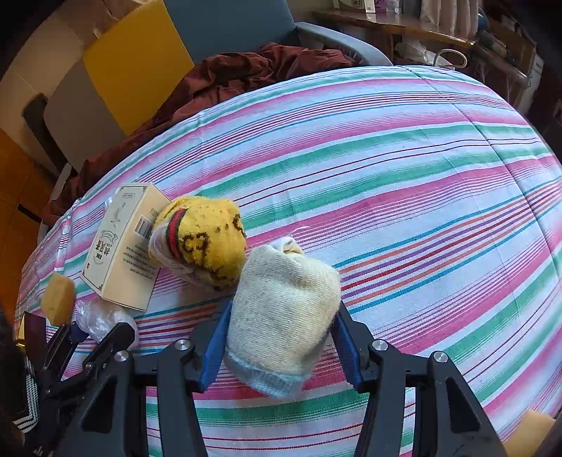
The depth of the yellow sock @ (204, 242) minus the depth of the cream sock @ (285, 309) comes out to 22 mm.
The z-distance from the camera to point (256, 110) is 224 mm.
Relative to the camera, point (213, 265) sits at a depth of 122 mm.
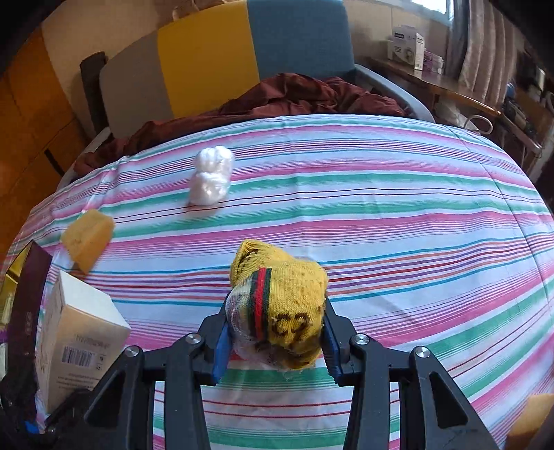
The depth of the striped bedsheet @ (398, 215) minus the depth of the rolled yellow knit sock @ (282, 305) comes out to 92 mm.
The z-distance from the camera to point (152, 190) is 243 mm.
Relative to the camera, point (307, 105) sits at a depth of 423 mm.
